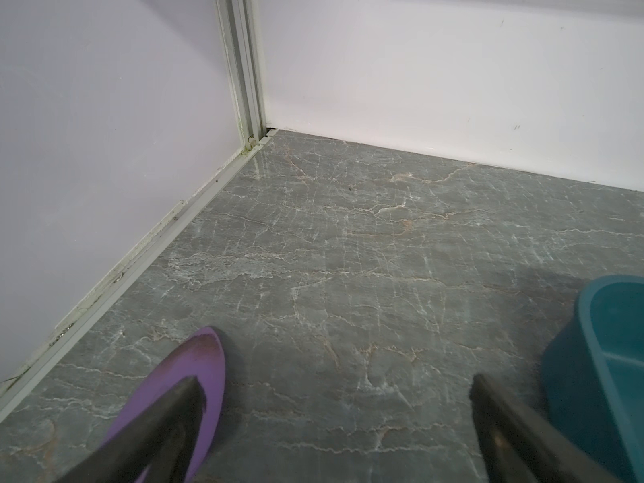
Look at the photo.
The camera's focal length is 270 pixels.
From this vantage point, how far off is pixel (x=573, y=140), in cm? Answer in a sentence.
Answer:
The z-distance from the camera to pixel (x=573, y=140) is 35 centimeters.
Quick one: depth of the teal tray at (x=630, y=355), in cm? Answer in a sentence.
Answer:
Measured from the camera, the teal tray at (x=630, y=355) is 18 centimeters away.
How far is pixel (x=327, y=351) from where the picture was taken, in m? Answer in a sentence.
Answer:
Seen from the camera, pixel (x=327, y=351) lies at a depth of 0.20 meters.
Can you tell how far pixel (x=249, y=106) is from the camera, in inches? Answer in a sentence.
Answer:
Measured from the camera, pixel (x=249, y=106) is 17 inches away.
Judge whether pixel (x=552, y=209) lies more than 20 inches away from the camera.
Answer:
No
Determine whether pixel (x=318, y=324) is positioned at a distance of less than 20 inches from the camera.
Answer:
Yes
